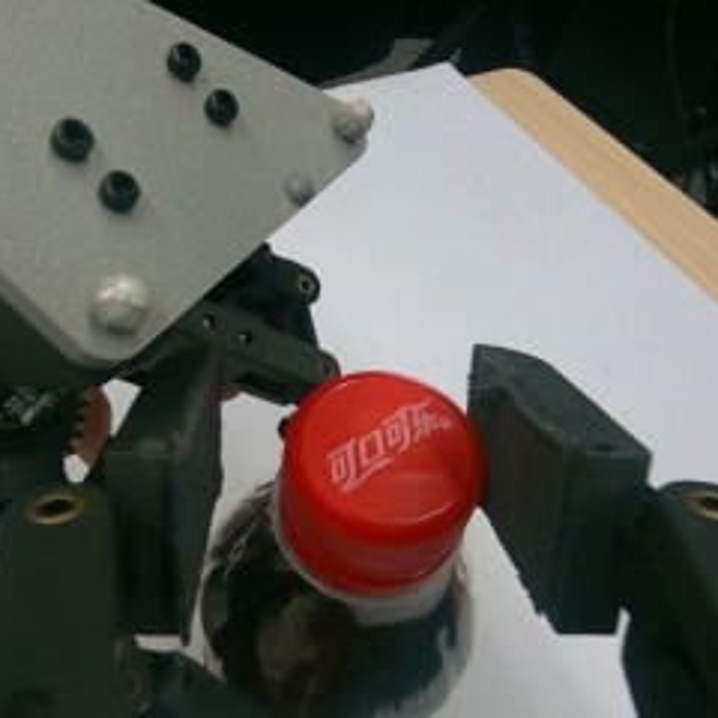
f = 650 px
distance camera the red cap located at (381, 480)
It's 9 centimetres away.
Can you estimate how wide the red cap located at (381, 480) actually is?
About 3 centimetres across.
